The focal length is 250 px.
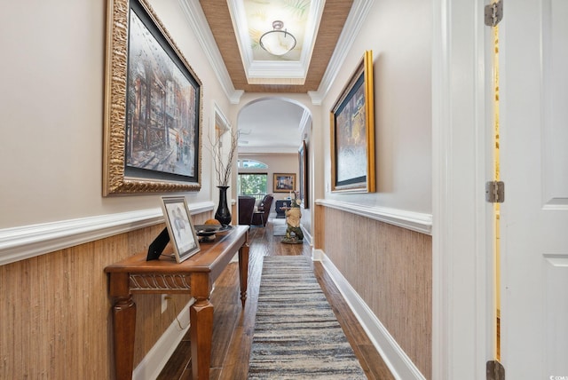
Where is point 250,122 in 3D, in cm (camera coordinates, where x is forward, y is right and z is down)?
(648, -86, -173)

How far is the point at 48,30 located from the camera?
756mm

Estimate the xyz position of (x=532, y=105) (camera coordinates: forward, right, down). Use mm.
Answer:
(982, 976, -332)

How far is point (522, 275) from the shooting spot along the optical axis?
980mm

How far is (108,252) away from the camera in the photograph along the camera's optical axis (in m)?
1.05

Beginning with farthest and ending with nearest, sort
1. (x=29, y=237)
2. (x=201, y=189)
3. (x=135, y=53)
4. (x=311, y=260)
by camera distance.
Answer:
(x=311, y=260), (x=201, y=189), (x=135, y=53), (x=29, y=237)

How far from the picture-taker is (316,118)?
3867 millimetres

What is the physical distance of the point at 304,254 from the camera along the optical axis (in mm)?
4152

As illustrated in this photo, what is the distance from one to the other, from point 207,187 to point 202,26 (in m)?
1.45

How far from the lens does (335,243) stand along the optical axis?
296 cm

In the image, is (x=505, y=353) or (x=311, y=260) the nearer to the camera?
(x=505, y=353)

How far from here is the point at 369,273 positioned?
73.2 inches

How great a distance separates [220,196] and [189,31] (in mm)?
1345

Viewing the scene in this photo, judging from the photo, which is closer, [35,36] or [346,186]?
[35,36]

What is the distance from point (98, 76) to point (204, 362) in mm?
1226

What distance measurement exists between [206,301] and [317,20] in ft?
8.02

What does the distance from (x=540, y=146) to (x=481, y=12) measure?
60 cm

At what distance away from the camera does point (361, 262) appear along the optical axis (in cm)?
204

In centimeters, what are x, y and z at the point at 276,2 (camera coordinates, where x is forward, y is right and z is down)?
(226, -7, -170)

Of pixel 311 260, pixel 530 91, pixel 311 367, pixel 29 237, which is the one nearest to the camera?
pixel 29 237

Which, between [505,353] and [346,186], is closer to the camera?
[505,353]

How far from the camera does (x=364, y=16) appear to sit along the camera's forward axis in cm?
196

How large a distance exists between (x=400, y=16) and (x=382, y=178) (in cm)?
94
